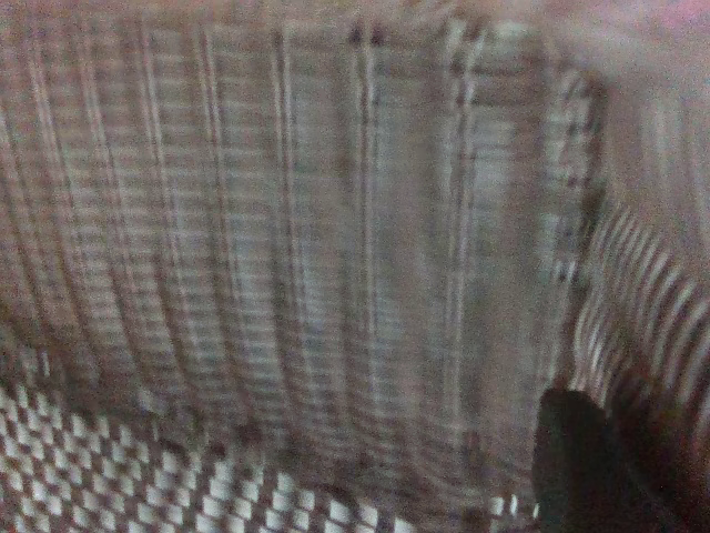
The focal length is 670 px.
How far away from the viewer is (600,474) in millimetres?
95

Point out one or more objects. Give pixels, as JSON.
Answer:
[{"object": "woven wall", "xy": [333, 245]}]

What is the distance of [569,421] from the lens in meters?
0.110

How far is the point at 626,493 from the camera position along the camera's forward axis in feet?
0.296
